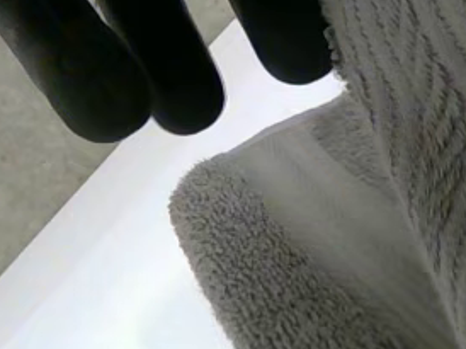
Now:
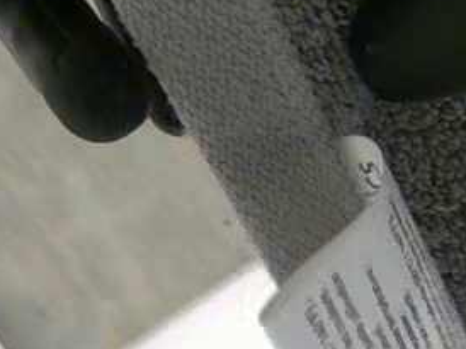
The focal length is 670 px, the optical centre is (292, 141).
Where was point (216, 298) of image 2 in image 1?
[66, 215]
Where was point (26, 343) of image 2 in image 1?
out of view
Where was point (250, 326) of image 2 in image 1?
[98, 238]
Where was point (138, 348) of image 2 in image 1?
out of view
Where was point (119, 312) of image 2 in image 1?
out of view
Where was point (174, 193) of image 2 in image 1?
out of view
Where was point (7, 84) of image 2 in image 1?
out of view
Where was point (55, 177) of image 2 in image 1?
out of view
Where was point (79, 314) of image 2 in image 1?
out of view
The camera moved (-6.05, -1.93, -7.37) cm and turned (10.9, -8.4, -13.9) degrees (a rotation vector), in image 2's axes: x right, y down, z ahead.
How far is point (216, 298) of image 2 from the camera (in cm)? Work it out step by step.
Same point in image 1: (66, 215)
Lens distortion: small
Corrected for the turn = (66, 215) rotated by (-10.9, 8.4, 13.9) degrees = (139, 296)
Parallax in x = 139 - 216 = -77 px
Pixels from centre = 139 - 292 = -153 px
Depth = (focal length * move right - pixels from centre * move ahead) / parallax = (670 * (-6.05) - (-153) * (-7.37)) / (-77) = (-4053.5 - 1127.61) / (-77) = -5181.11 / (-77) = 67.3 cm
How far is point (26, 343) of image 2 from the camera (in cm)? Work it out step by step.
Same point in image 1: out of view, so can't triangulate
Depth ~ 65.3 cm
